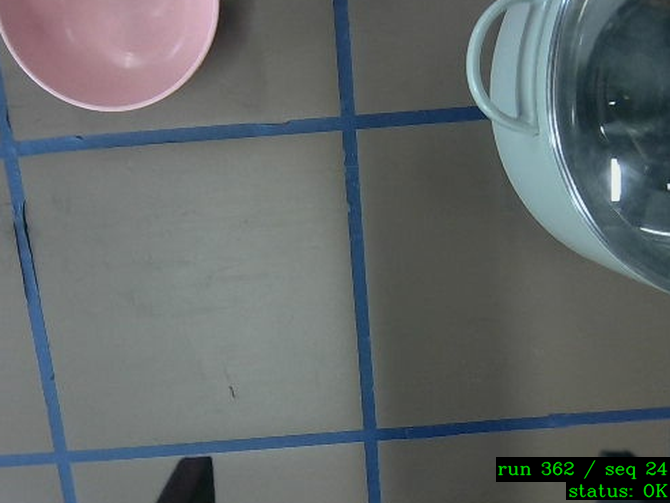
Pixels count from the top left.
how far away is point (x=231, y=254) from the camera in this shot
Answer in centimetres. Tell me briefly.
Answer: 45.8 centimetres from the camera.
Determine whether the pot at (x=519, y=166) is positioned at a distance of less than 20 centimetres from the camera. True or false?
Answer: false
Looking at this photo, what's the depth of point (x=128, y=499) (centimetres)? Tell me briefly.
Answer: Maybe 50.1 centimetres.
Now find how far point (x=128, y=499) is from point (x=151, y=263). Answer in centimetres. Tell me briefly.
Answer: It comes to 19.3 centimetres.
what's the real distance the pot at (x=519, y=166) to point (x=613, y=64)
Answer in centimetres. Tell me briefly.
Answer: About 9.6 centimetres, straight-line.
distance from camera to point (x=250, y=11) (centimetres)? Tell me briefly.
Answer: 42.2 centimetres.
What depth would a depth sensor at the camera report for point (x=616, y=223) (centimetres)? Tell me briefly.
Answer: 31.8 centimetres.
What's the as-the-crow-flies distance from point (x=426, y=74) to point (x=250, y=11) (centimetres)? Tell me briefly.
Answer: 12.6 centimetres
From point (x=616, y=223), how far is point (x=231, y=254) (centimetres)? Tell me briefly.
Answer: Somewhere around 26.0 centimetres.
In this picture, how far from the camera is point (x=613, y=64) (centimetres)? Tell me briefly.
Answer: 38.8 centimetres, roughly.
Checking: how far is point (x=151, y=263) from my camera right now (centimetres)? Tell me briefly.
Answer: Close to 46.0 centimetres.
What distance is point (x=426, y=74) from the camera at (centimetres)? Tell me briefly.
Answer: The depth is 42.8 centimetres.
